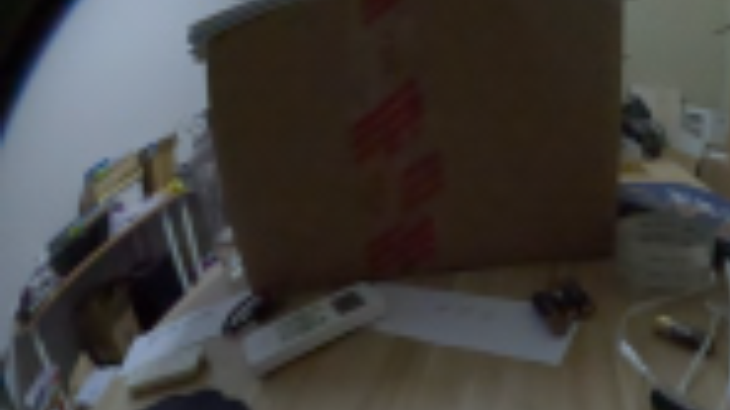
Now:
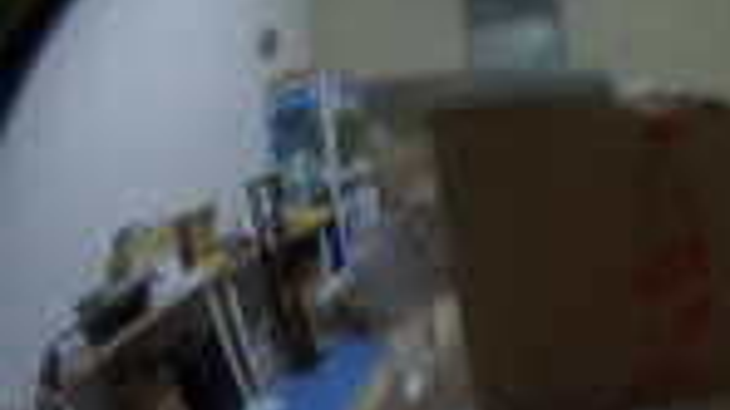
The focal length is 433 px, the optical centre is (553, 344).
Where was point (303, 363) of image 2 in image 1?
hidden
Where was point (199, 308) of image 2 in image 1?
[155, 232]
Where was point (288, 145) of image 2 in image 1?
hidden
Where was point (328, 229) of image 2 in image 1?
hidden
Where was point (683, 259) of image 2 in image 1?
[398, 117]
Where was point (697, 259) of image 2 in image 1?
[415, 115]
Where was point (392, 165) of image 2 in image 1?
hidden
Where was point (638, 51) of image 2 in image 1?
out of view
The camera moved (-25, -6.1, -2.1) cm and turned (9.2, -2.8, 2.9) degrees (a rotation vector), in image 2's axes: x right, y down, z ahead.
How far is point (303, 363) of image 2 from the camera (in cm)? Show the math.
Same point in image 1: hidden, so can't triangulate
Depth ≈ 222.2 cm
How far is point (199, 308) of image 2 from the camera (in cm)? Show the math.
Same point in image 1: (155, 232)
Lens distortion: too large to triangulate
Depth ≈ 185.7 cm
